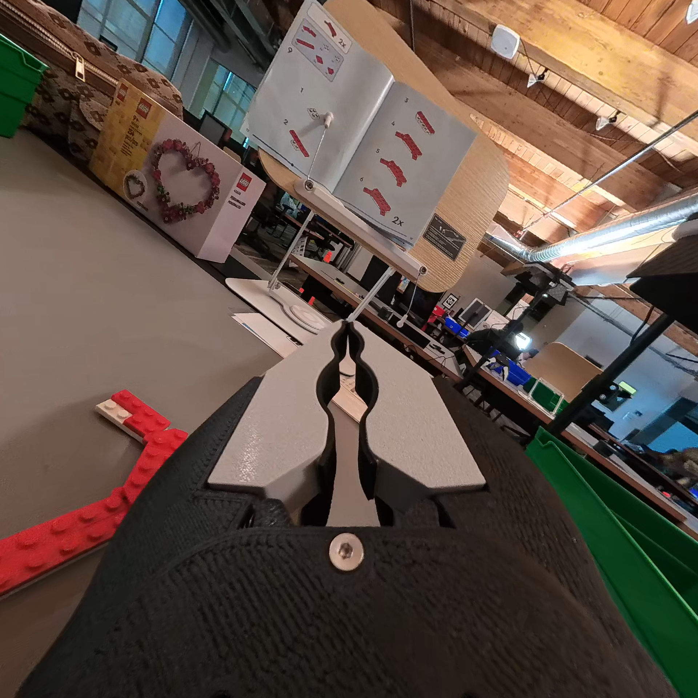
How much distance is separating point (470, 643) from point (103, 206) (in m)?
0.53

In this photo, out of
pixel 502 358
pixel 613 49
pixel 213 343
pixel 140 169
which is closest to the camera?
pixel 213 343

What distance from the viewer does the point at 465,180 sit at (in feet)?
1.44

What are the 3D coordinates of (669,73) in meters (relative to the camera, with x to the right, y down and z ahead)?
(2.525, -2.167, 2.305)

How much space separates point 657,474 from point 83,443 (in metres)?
6.03

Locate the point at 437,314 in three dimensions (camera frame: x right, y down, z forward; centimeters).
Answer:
(116.5, -45.2, 385.5)

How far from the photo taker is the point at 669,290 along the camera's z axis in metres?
0.38

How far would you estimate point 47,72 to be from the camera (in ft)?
1.36

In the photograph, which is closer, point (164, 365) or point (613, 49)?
point (164, 365)

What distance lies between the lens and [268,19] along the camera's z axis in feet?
16.08

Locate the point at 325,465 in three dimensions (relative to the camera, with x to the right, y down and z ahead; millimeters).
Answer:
(-6, 29, 72)

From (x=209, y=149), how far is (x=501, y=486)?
0.49 metres

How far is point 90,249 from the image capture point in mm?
278

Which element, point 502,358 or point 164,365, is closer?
point 164,365

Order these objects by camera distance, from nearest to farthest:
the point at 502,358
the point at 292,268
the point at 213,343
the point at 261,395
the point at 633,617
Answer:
1. the point at 261,395
2. the point at 633,617
3. the point at 213,343
4. the point at 502,358
5. the point at 292,268

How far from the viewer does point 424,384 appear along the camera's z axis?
9.3 centimetres

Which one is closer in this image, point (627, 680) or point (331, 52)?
point (627, 680)

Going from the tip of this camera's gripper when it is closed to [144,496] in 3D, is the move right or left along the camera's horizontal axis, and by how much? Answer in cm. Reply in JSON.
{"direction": "left", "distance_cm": 4.3}

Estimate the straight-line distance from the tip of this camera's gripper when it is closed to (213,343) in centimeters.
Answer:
17.2

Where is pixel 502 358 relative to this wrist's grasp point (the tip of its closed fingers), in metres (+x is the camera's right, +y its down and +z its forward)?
(0.878, 0.069, 1.524)

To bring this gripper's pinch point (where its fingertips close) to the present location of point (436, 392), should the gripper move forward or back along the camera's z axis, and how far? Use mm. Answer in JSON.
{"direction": "back", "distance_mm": 63}

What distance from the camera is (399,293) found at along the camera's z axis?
156.05 inches

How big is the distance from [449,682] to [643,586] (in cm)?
19.0

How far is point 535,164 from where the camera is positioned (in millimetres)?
4609

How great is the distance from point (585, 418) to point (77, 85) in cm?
456.0

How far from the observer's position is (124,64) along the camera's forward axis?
0.47 m

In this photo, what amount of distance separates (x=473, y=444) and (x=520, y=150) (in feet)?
19.64
